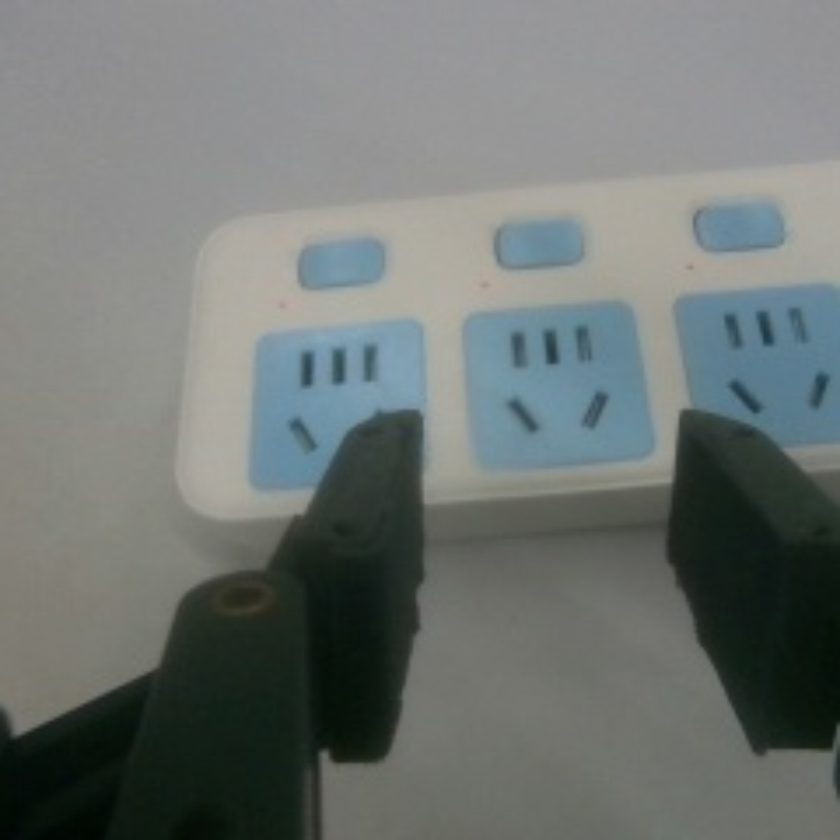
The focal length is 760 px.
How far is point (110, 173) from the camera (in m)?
0.214
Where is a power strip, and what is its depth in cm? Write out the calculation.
Position in the image: (785, 299)
Endpoints: (593, 183), (622, 521)
Apparent size = sqrt((622 - 593)**2 + (521 - 183)**2) = 339 px
True size ~ 7.3 cm
Depth = focal length * true size / apparent size = 760 * 7.3 / 339 = 16.4 cm
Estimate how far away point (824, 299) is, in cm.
15.1
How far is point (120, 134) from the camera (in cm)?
22.0
